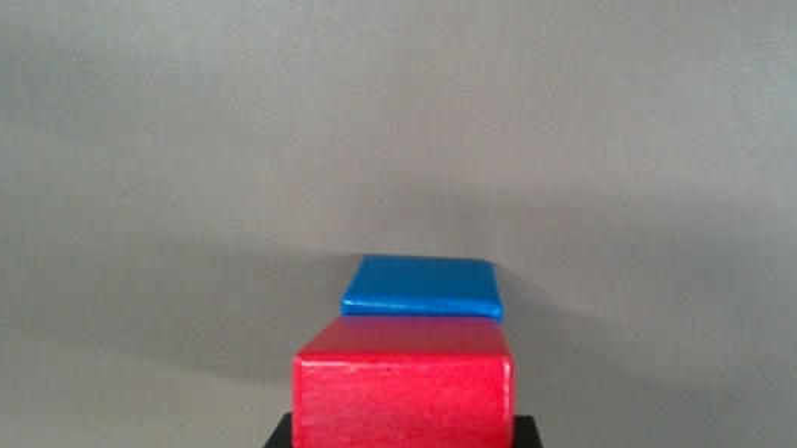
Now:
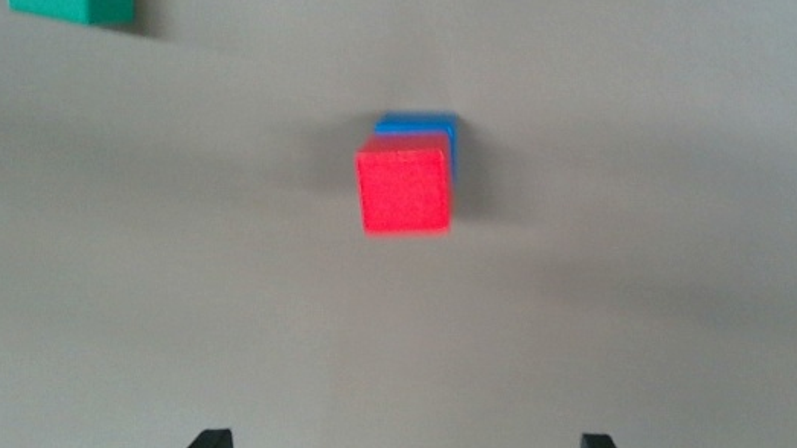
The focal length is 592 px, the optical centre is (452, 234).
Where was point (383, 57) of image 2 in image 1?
[362, 162]
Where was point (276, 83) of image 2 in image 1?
[161, 198]
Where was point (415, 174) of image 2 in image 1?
[430, 442]
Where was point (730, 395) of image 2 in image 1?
out of view
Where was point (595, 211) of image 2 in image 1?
[720, 438]
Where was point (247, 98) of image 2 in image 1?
[106, 223]
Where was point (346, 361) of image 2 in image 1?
out of view
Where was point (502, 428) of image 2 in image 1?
out of view
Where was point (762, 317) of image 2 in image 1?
out of view
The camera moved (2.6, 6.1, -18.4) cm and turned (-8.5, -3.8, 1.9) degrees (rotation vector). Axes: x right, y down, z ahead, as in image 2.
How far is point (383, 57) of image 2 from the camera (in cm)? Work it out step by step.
Same point in image 1: (362, 162)
Lens distortion: small
With the camera's turn undone = (362, 162) rotated by (8.5, 3.8, -1.9) degrees = (396, 74)
Parallax in y = 74 - 57 = 17 px
Pixels from centre = 74 - 234 = -160 px
Depth = (focal length * move down - pixels from centre * move ahead) / parallax = (592 * 6.1 - (-160) * (-18.4)) / 17 = (3611.2 - 2944) / 17 = 667.2 / 17 = 39.2 cm
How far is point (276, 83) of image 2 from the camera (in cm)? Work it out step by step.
Same point in image 1: (161, 198)
Lens distortion: small
With the camera's turn undone = (161, 198) rotated by (8.5, 3.8, -1.9) degrees = (201, 120)
Parallax in x = 201 - 276 = -75 px
Pixels from centre = 201 - 452 = -251 px
Depth = (focal length * move right - pixels from centre * move ahead) / parallax = (592 * 2.6 - (-251) * (-18.4)) / (-75) = (1539.2 - 4618.4) / (-75) = -3079.2 / (-75) = 41.1 cm
